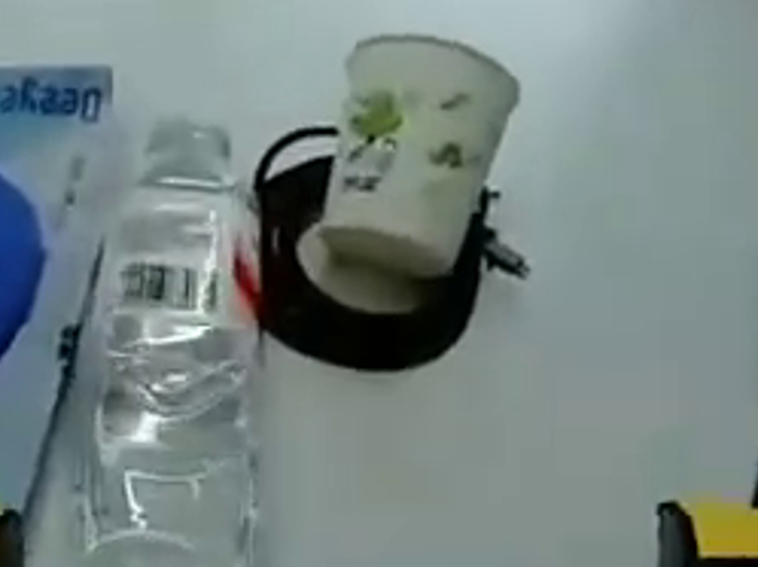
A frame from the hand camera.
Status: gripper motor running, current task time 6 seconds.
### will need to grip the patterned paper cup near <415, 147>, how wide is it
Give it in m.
roughly 0.059 m

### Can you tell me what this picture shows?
A paper cup tilted against a round black object sits beside a clear plastic bottle and a blue-and-white package on a pale surface.

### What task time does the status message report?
The reported task time is 6 seconds.

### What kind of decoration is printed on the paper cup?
Green leaf-like designs

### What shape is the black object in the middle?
It is round, like a ring or a shallow bowl.

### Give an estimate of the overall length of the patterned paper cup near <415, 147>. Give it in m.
I'd guess 0.094 m.

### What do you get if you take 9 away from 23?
Fourteen

